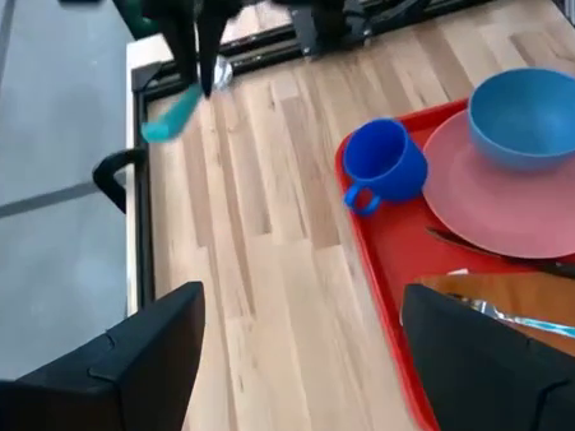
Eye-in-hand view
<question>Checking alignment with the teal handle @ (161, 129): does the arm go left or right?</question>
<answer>left</answer>
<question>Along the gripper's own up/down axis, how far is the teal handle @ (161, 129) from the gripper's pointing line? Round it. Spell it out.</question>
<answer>three centimetres up</answer>
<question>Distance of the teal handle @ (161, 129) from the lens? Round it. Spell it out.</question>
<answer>twenty-six centimetres</answer>
